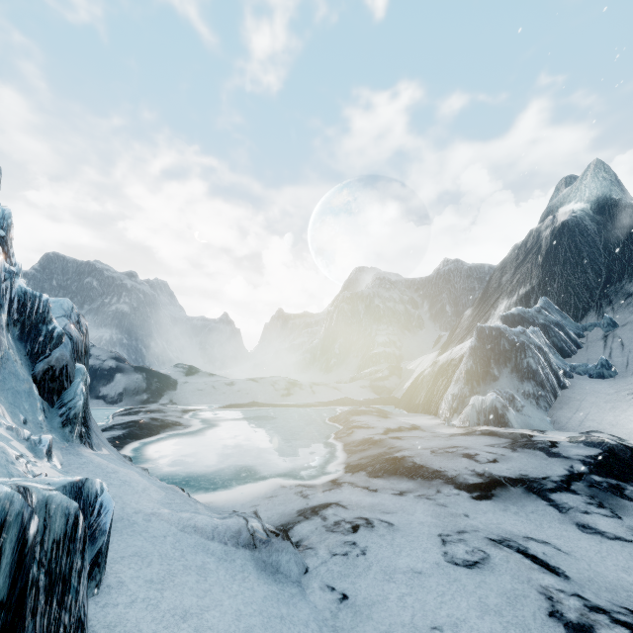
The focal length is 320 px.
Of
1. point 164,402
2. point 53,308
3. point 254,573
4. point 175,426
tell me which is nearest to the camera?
point 254,573

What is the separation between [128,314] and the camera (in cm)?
7469

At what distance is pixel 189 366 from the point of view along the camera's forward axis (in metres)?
42.4

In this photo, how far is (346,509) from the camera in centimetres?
771

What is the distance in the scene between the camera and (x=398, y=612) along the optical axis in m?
4.43

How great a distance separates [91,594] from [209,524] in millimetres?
2526

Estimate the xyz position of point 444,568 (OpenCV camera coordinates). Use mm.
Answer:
(2204, 4331, 5445)

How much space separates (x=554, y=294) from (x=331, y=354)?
41217 millimetres

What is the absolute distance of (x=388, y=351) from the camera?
2227 inches

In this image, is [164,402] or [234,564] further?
[164,402]

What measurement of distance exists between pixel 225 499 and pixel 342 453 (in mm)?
6698

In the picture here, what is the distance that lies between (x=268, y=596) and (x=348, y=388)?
132ft

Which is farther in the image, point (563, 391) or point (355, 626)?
point (563, 391)

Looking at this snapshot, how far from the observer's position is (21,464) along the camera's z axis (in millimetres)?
4773

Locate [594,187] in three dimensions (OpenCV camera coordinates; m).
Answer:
(38.79, -17.98, 44.09)

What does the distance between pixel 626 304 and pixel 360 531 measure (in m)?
37.3

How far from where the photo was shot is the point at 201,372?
138 ft

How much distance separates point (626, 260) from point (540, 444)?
35531 millimetres

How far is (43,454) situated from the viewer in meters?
5.62

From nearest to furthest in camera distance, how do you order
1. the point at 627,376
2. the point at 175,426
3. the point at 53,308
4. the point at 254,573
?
1. the point at 254,573
2. the point at 53,308
3. the point at 175,426
4. the point at 627,376

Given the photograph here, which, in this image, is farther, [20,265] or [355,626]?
[20,265]

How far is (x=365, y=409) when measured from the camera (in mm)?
24750

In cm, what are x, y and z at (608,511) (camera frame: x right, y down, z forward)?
(704, 471, 762)
